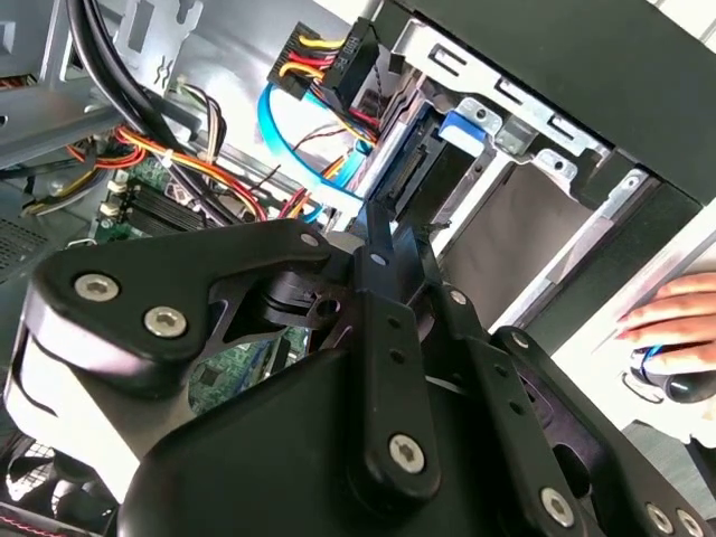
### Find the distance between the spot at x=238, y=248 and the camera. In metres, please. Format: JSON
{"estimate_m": 0.097}

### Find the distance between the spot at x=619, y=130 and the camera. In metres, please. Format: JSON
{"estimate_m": 0.144}

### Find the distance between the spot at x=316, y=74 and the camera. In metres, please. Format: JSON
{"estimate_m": 0.140}

